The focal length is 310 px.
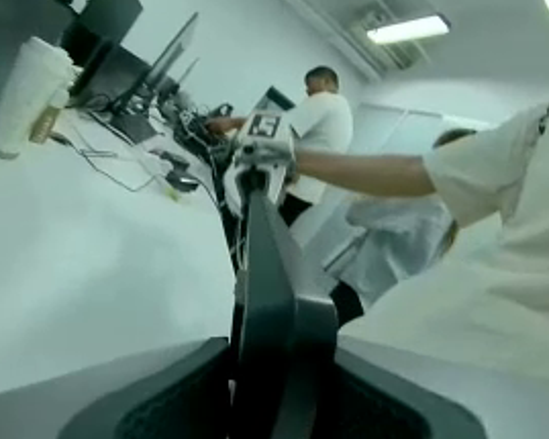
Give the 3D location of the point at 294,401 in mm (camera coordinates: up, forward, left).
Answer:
(-58, 92, -7)

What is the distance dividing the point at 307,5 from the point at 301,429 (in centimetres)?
480.5

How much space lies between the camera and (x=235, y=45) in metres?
3.82

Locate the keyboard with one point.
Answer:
(262,329)

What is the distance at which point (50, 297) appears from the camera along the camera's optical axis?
10.97 inches

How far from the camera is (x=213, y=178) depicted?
1.44 metres

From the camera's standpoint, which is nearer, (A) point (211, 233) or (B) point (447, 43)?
(A) point (211, 233)

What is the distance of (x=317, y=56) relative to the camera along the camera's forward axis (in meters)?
4.22

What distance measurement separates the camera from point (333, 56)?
168.81 inches

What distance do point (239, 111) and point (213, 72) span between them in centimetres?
65.5

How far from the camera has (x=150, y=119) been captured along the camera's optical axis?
1.58m

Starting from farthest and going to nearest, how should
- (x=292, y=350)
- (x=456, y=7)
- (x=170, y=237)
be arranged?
(x=456, y=7) → (x=170, y=237) → (x=292, y=350)

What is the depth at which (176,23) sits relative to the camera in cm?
346.4

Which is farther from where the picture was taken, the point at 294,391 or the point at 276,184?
the point at 276,184

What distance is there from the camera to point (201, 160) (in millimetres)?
1575

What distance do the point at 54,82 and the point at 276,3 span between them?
4.48 metres

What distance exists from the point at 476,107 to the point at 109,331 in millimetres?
3328

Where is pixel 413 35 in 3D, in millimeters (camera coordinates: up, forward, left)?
(1889, 2764, -1481)
